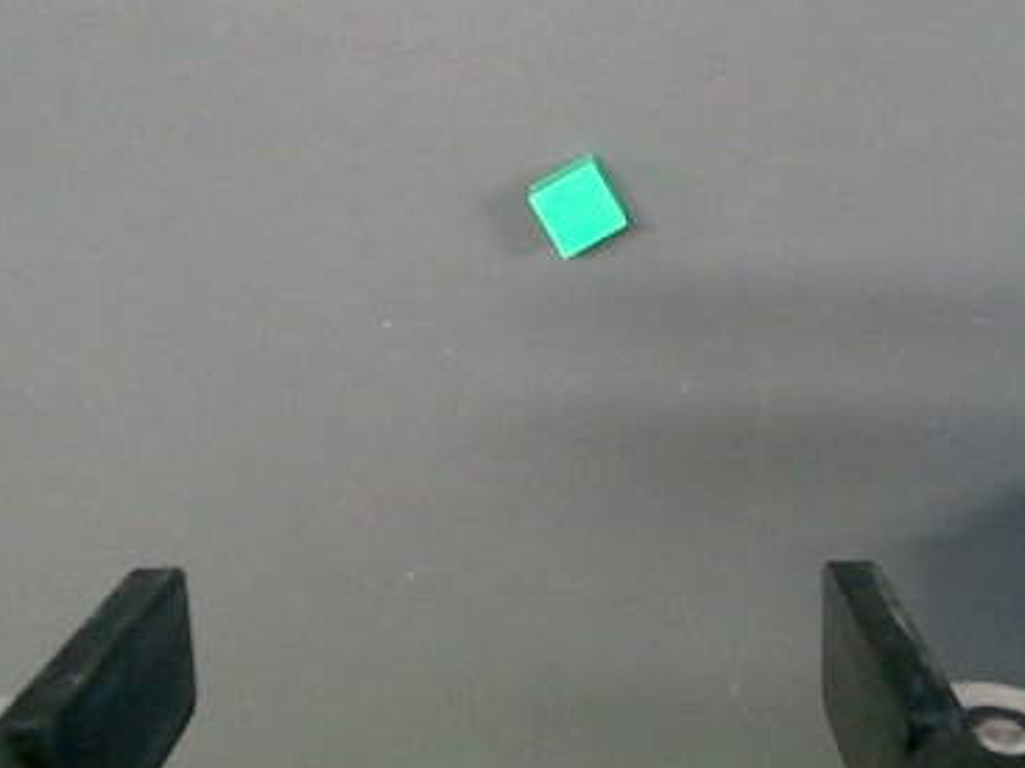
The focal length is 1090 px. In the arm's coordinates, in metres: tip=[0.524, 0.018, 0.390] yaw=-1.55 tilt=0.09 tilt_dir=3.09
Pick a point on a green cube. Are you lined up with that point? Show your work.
Green cube: at (579, 208)
Where the gripper would land: (562, 219)
Offset right in the image ≈ 0.008 m
Offset up in the image ≈ 0.005 m
Image right, in the arm's axes = (cos(yaw), sin(yaw)) = (cos(-1.55), sin(-1.55)) = (0.021, -1.000)
Image up, in the arm's axes = (-sin(yaw), cos(yaw)) = (1.000, 0.021)
Move = offset right · image right + offset up · image up = 0.008 · (0.021, -1.000) + 0.005 · (1.000, 0.021) = (0.005, -0.008) m
Goal = tip + move = (0.524, 0.018) + (0.005, -0.008) = (0.529, 0.010) m
Distance to move = √(0.005² + (-0.008)²) = 0.009 m
Lined up (within 0.02 m)? 0.009 < 0.02, so yes
